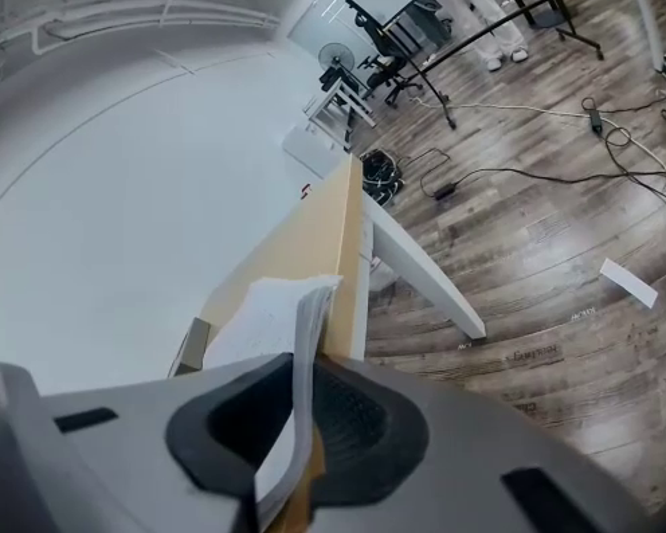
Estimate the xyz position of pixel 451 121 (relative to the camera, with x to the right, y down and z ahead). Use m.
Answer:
(0.912, -1.052, 1.214)

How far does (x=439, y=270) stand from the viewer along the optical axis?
411 mm

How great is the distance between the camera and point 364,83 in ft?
10.402

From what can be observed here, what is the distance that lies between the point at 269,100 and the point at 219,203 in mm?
1882

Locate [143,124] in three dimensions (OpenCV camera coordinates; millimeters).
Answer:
(-1334, -1028, 880)

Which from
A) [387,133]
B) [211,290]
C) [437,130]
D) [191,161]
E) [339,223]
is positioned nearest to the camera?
[339,223]

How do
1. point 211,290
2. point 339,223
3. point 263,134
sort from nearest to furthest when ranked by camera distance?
1. point 339,223
2. point 211,290
3. point 263,134

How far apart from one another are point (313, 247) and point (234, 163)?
157.8cm

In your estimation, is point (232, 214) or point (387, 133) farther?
point (387, 133)

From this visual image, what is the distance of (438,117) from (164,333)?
2448 mm

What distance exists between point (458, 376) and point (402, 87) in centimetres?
314.9

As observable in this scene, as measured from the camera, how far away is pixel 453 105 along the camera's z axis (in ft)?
4.395

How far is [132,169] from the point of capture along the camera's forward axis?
794mm

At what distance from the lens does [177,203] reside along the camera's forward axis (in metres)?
0.967

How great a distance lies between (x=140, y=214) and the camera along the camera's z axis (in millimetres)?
791

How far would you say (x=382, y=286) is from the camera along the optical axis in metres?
1.137

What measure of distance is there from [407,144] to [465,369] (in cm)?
179.3

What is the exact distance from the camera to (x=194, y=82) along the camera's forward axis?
1296 millimetres

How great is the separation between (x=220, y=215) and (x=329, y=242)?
1.230 metres

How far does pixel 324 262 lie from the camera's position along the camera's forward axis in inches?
6.88

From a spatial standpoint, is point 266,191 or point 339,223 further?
point 266,191

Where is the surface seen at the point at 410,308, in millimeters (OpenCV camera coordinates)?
(372, 200, 953)
